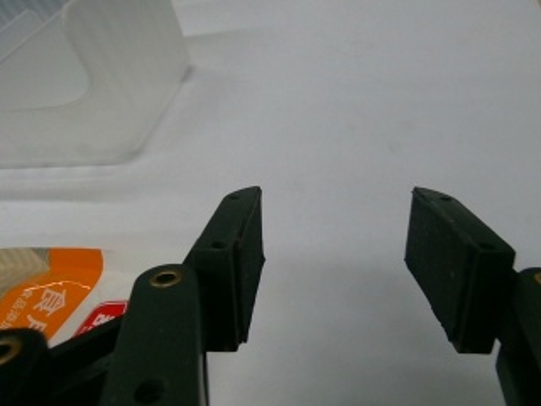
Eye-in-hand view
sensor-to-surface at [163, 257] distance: 196 mm
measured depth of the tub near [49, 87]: 289 mm
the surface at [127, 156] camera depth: 257 mm
